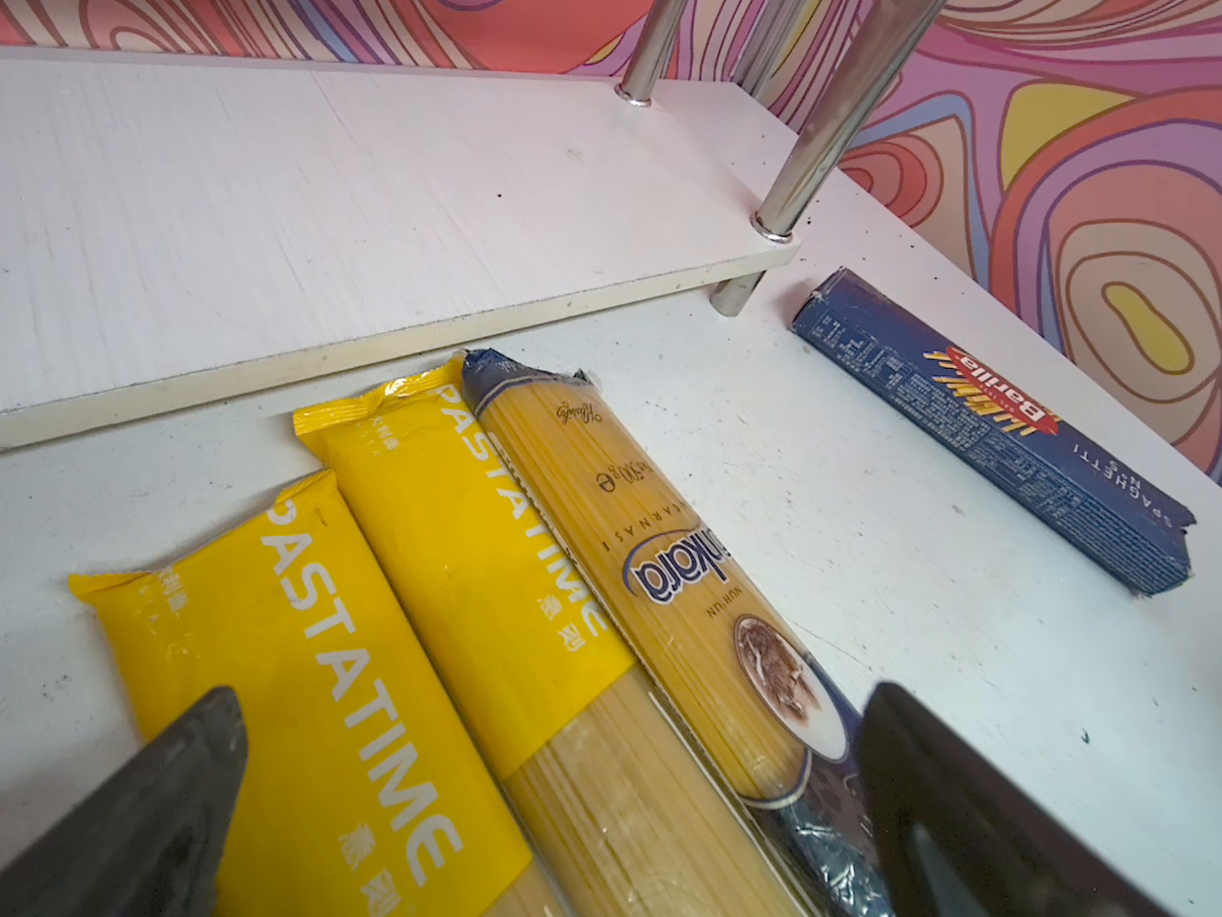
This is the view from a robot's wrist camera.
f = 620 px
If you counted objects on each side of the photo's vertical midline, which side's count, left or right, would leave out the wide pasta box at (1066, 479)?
left

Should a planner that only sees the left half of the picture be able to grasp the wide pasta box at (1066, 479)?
no

